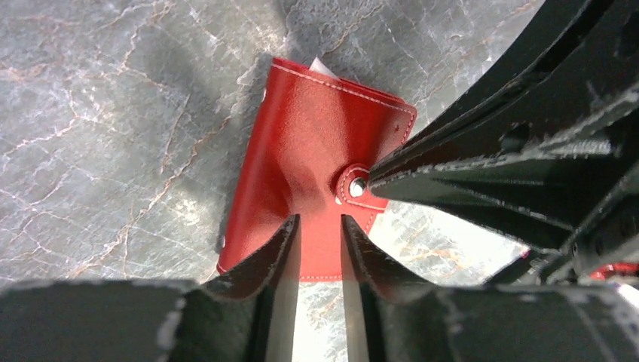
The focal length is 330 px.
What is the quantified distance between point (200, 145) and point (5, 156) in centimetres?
6.6

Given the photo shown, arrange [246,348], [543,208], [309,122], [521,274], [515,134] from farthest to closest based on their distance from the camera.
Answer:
[521,274] → [309,122] → [543,208] → [515,134] → [246,348]

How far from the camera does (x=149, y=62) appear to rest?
122 mm

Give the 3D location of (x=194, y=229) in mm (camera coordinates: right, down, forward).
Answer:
(-64, 23, 158)

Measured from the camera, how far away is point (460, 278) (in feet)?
0.891

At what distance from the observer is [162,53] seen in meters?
0.122

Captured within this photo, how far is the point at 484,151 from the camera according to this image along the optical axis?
9.5 centimetres

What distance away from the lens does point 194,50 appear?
0.412 feet

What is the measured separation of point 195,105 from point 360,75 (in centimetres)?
7.7

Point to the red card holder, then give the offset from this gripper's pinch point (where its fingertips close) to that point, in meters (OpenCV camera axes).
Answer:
[309,159], offset (-0.005, -0.029, 0.000)

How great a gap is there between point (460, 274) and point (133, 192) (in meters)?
0.245

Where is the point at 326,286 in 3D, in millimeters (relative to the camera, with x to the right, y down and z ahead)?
(1, 68, 212)

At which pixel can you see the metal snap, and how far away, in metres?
[356, 185], 0.158 metres

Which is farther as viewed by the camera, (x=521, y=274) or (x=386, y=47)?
(x=521, y=274)

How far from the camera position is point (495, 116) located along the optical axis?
0.312 feet

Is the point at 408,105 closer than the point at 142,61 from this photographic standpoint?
No

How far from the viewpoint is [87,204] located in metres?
0.134

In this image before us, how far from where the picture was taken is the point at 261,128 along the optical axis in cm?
13.8
